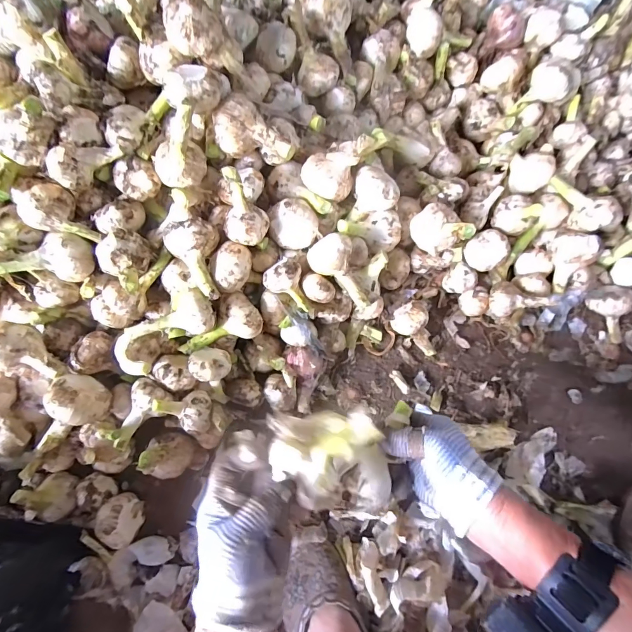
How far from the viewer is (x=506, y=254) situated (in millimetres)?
499

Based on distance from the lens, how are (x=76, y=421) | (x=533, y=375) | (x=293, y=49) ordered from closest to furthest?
(x=76, y=421) → (x=293, y=49) → (x=533, y=375)

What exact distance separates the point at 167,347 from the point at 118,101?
29.9cm

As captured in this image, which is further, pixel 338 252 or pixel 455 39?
pixel 455 39

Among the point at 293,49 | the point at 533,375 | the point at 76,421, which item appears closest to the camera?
the point at 76,421

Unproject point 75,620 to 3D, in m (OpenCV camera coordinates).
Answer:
(-0.293, 0.370, 0.436)

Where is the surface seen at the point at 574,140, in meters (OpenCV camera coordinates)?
(0.382, -0.259, 0.529)

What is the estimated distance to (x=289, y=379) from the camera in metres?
0.47

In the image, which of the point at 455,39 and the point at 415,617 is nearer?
the point at 415,617

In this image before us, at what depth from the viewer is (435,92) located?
1.856 feet

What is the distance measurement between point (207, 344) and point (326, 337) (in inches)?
6.28

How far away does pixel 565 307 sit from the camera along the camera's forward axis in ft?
1.76

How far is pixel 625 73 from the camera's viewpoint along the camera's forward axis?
58.4 centimetres

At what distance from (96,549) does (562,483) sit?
1.946 feet

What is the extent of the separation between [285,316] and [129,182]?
9.56 inches

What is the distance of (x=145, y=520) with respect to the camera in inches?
18.07

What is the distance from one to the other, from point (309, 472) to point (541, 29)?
2.268 feet

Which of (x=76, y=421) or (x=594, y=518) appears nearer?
(x=76, y=421)

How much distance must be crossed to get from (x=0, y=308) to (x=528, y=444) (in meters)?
0.72

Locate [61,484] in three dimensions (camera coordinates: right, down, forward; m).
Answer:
(-0.323, 0.214, 0.454)

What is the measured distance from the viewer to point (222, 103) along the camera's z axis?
39.4 centimetres

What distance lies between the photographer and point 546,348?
1.728 feet

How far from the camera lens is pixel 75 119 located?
38.4 centimetres
